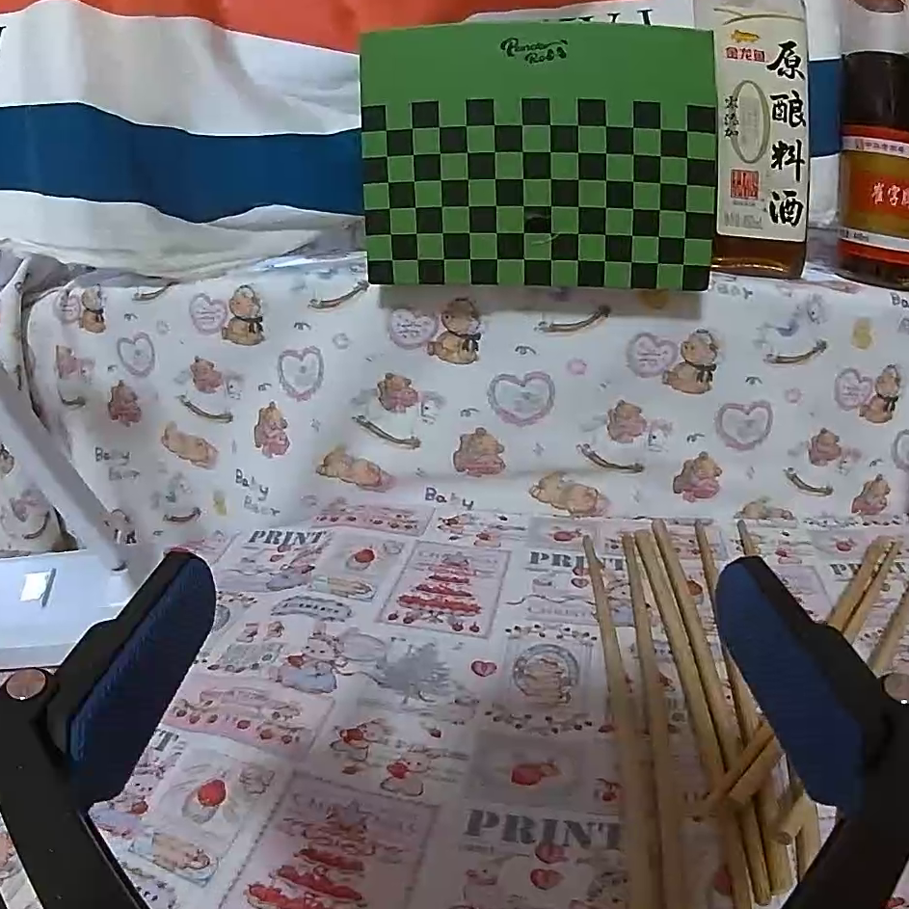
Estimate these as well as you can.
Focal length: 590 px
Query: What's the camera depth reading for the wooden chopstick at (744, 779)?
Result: Estimated at 15.6 cm.
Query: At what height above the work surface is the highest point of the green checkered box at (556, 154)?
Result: Its top is 26.1 cm up.
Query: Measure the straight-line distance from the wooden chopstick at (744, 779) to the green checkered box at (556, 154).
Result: Close to 27.1 cm.
